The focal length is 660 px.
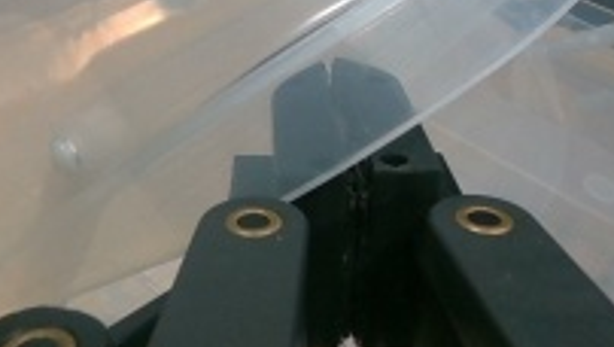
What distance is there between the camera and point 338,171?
89 mm

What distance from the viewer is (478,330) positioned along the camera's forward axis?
0.217ft

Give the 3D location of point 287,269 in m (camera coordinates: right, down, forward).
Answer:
(-0.002, 0.010, 0.070)

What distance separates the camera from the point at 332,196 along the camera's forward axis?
88mm

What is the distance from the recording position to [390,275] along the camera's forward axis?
0.293 ft

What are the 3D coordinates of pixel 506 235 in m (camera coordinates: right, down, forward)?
(0.022, 0.007, 0.075)

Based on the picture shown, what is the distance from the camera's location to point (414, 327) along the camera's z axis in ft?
0.29

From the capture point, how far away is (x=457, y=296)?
71 mm

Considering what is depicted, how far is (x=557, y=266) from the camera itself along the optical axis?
70 millimetres

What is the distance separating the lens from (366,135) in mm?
90

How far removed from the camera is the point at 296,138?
9.1 centimetres

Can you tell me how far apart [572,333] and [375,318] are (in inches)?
1.33

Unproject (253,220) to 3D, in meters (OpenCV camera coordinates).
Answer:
(-0.007, 0.006, 0.080)
